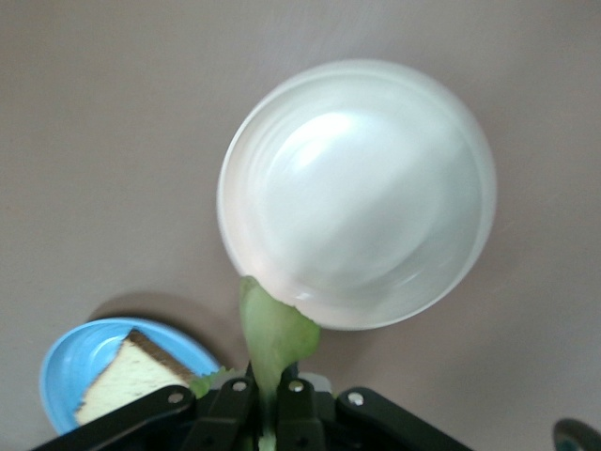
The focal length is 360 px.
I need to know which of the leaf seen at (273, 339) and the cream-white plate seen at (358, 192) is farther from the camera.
cream-white plate
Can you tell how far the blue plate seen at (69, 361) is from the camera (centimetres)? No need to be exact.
35
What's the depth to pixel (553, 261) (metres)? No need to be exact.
0.29
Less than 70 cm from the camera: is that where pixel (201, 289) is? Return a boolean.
True
